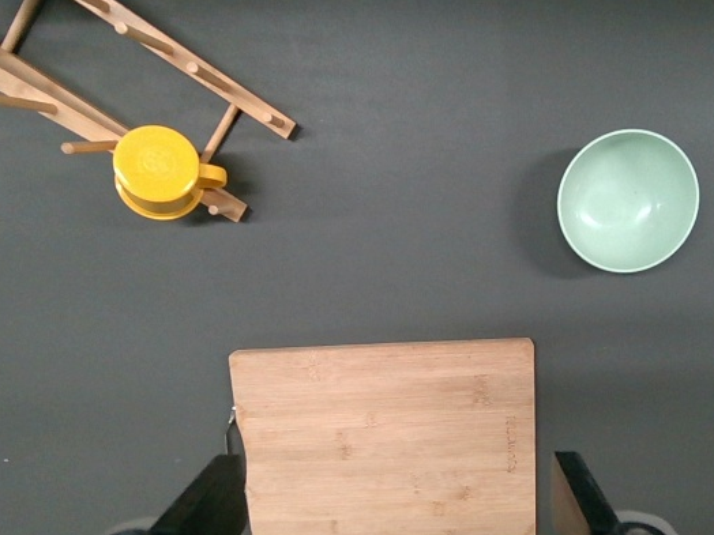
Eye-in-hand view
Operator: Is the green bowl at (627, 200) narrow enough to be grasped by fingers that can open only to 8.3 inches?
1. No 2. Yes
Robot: 2. Yes
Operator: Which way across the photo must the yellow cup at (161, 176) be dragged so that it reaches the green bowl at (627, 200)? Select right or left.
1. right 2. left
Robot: 1. right
